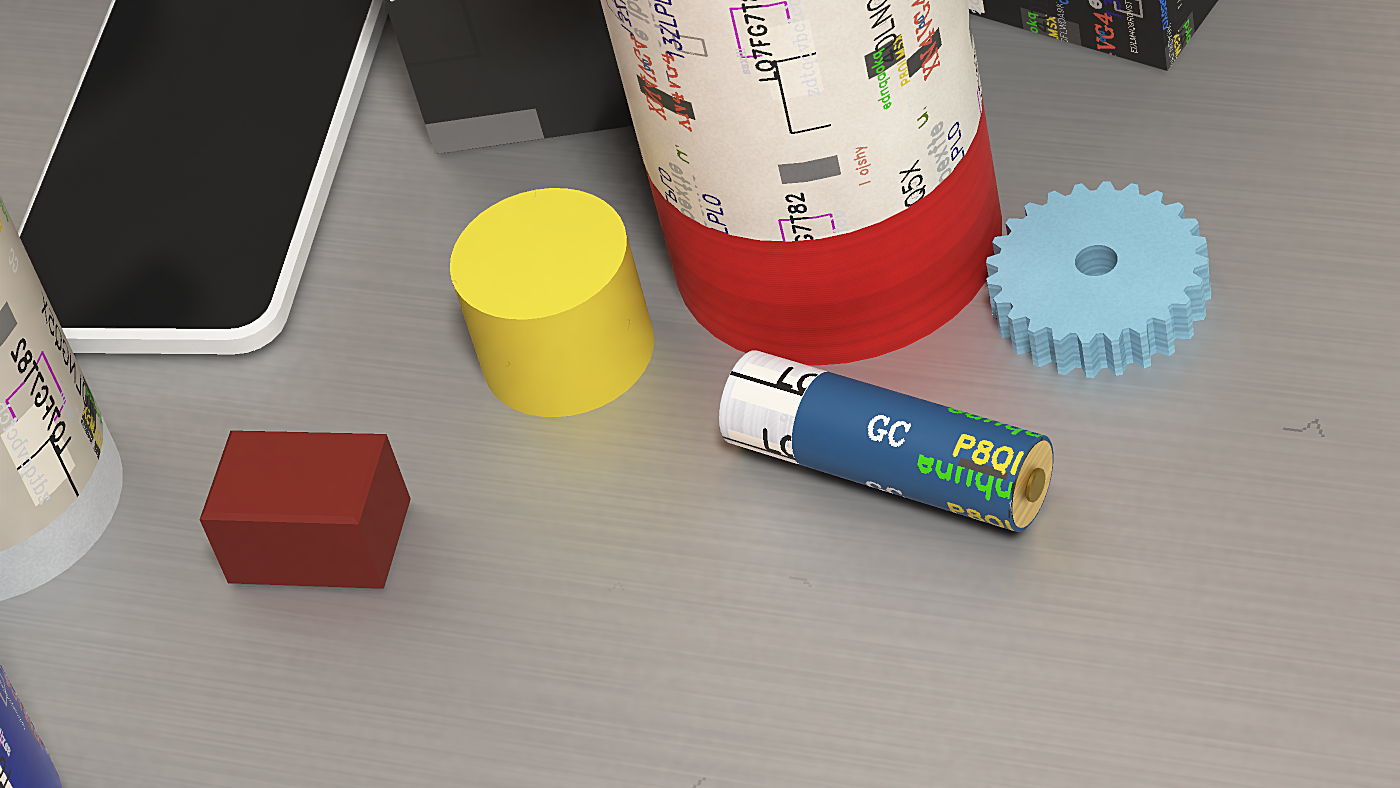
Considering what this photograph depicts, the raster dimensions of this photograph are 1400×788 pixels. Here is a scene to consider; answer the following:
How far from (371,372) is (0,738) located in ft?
0.48

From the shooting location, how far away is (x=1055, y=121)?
808 millimetres

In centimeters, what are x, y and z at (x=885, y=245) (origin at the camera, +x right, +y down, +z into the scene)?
(4.0, -3.2, 74.6)

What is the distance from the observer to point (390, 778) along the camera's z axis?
0.71 m

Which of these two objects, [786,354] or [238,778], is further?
[786,354]

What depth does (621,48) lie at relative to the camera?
0.73 meters

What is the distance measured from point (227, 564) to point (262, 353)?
70 mm

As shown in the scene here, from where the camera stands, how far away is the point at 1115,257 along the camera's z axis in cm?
76.3

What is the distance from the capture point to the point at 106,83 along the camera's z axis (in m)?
0.86

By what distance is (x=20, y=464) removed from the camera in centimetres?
74.5

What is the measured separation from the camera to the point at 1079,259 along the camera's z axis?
76.5cm

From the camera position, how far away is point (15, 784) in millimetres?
689

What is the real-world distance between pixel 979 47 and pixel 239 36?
0.610ft

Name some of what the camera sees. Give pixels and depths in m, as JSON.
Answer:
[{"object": "gear", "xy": [1099, 279], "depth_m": 0.757}, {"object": "cylinder", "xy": [553, 302], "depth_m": 0.752}]

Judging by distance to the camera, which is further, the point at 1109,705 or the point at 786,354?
the point at 786,354

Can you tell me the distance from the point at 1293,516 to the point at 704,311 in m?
0.14

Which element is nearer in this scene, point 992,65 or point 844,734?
point 844,734

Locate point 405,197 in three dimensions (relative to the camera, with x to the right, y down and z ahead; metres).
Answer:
(-0.070, -0.047, 0.830)
